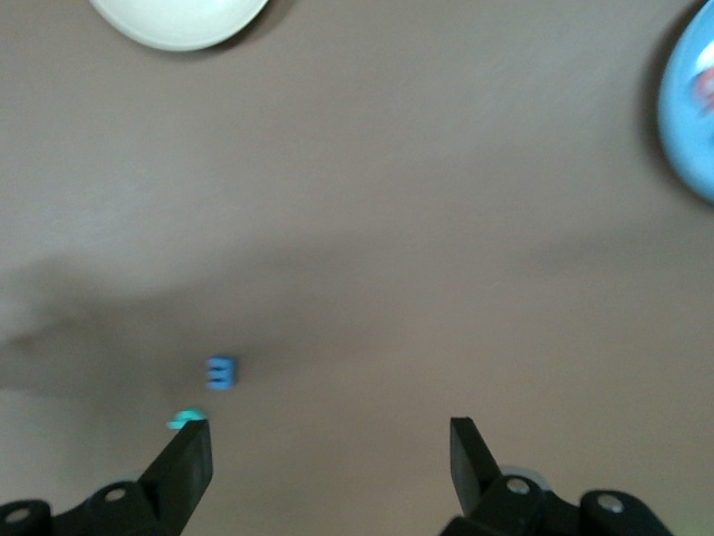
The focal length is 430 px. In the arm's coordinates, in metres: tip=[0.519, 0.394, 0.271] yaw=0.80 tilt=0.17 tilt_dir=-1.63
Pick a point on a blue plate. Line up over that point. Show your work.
Blue plate: pixel (687, 83)
Spot straight below the gripper: (382, 266)
Gap right in the picture ≈ 0.257 m
Gap up in the picture ≈ 0.162 m
Picture right, in the arm's axes = (cos(yaw), sin(yaw)) = (cos(0.80), sin(0.80)) = (0.697, 0.717)
Picture up, in the arm's axes = (-sin(yaw), cos(yaw)) = (-0.717, 0.697)
Move = gap right × picture right + gap up × picture up = 0.257 × (0.697, 0.717) + 0.162 × (-0.717, 0.697) = (0.063, 0.297) m
Target = tip + move = (0.519, 0.394) + (0.063, 0.297) = (0.582, 0.691) m
Distance to move = √(0.063² + 0.297²) = 0.304 m
Lined up already (within 0.02 m)? 0.304 ≥ 0.02, so no
